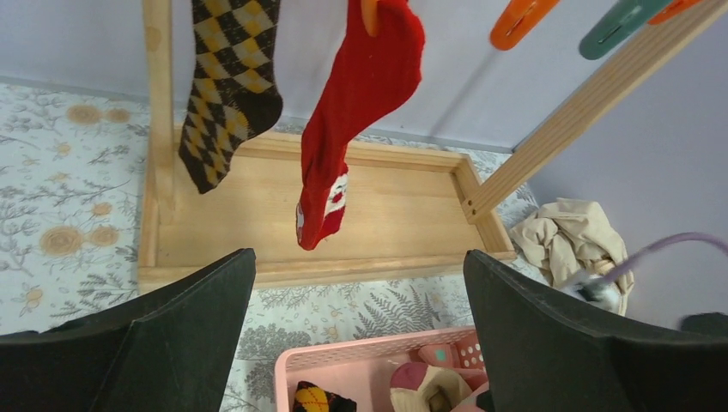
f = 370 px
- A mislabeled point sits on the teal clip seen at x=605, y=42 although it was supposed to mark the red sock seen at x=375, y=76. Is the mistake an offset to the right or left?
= right
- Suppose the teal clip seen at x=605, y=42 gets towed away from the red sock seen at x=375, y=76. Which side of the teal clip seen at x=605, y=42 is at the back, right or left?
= left
